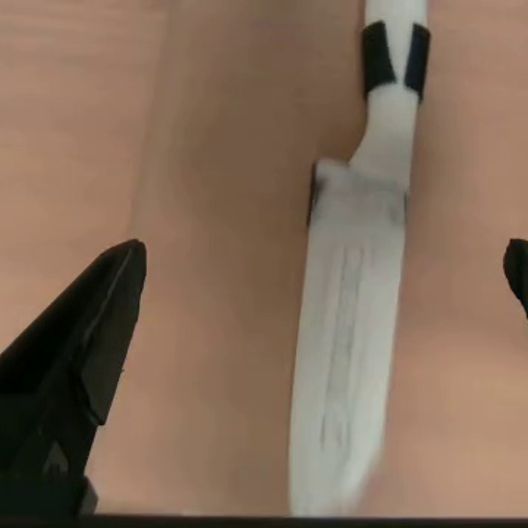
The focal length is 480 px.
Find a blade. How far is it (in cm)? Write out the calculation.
Position in the image: (346, 338)
Endpoints: (307, 252), (402, 262)
Size in the image = √((402 - 307)² + (262 - 252)²) = 96 px
True size ≈ 4.3 cm
Distance from the camera = focal length · true size / size in the image = 480 · 4.3 / 96 = 21.5 cm
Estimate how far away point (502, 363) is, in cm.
21.3
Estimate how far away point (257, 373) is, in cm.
21.3
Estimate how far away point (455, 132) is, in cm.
23.0
